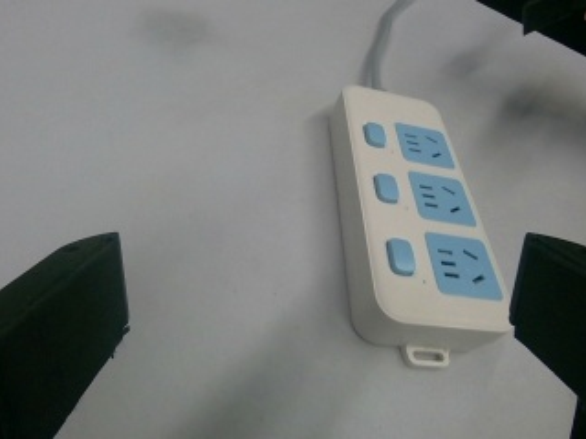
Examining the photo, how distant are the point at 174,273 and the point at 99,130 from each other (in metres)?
0.10

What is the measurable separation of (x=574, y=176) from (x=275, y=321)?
0.28 metres

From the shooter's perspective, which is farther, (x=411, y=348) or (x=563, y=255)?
(x=411, y=348)

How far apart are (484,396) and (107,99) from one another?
0.26m

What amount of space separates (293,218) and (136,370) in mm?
109

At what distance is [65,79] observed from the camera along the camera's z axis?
240 mm

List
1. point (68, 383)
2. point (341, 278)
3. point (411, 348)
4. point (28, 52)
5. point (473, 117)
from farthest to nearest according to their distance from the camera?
point (473, 117)
point (28, 52)
point (341, 278)
point (411, 348)
point (68, 383)

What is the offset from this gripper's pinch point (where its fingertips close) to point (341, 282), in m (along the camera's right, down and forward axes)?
(0.017, 0.026, 0.089)

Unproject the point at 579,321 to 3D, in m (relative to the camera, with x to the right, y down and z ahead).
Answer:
(0.052, 0.018, 0.073)

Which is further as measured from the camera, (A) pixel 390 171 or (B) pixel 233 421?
(A) pixel 390 171

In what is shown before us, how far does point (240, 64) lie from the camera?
0.29 metres

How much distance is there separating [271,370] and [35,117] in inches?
7.37

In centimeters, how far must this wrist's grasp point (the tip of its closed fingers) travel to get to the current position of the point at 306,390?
8.4

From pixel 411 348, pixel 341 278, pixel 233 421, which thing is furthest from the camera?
pixel 341 278

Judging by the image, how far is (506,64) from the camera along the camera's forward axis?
1.366 ft

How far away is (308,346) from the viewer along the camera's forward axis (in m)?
0.18

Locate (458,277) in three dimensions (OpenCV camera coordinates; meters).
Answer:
(0.076, 0.027, 0.184)

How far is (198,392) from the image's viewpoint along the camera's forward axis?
0.506ft

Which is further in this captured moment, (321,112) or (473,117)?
(473,117)

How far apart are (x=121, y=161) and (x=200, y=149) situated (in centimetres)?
4.5

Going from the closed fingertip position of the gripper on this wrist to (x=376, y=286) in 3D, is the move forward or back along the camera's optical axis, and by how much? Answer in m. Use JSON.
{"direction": "forward", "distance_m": 0.058}

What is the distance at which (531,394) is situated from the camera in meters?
0.19

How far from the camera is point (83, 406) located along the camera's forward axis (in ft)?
0.46

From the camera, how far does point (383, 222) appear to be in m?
0.19

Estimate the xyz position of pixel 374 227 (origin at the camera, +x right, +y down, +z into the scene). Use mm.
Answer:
(39, 4, 190)

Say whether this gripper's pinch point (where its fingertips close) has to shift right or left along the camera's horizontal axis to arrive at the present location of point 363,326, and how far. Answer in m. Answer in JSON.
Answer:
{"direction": "right", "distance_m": 0.025}

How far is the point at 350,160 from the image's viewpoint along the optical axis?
8.70 inches
